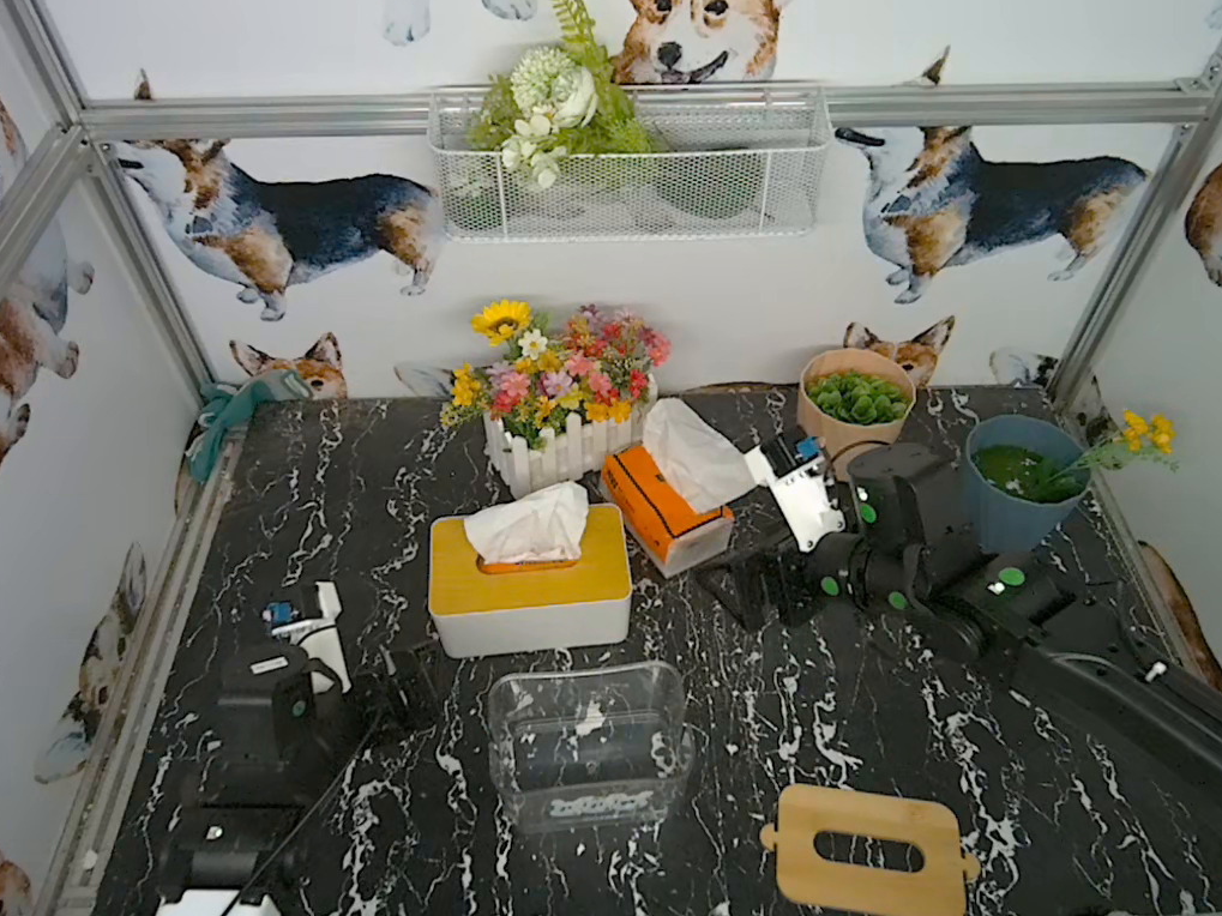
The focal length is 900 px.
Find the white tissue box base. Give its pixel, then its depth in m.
(529, 628), 0.964 m
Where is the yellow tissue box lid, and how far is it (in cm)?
(603, 568), 96.1 cm
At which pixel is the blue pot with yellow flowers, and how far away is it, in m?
(1022, 478), 1.051 m
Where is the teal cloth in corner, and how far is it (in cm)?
(224, 403), 120.9 cm
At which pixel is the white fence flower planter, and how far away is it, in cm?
(554, 399), 103.5 cm
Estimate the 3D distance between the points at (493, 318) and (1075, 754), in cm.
78.0
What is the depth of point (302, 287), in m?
1.13
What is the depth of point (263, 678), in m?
0.60
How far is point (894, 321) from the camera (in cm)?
120.4
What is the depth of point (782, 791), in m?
0.89
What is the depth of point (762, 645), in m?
1.00
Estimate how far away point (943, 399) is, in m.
1.25
